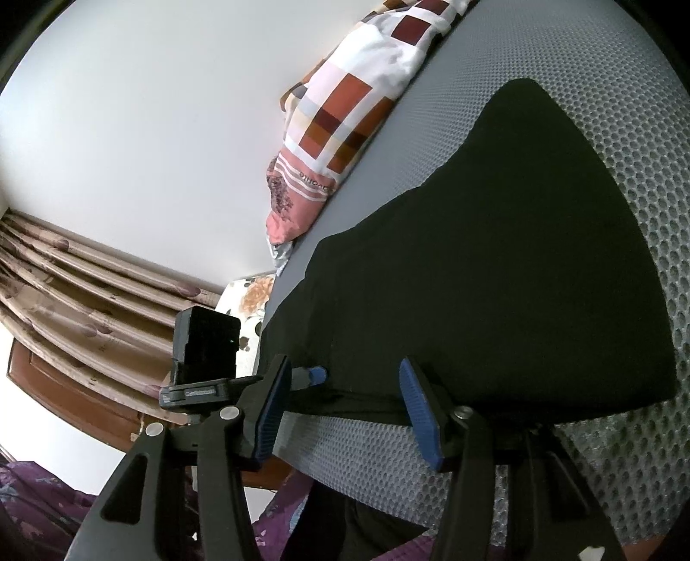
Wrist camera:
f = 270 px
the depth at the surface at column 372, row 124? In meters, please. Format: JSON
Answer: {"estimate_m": 0.367}
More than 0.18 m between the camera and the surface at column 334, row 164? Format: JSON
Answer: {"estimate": true}
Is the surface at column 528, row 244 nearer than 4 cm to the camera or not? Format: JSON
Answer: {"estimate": false}
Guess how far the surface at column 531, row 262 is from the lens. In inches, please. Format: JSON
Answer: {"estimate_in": 3.4}
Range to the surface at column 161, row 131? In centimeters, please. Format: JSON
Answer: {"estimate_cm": 52.3}
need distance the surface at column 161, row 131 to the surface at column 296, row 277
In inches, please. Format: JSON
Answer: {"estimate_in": 23.6}
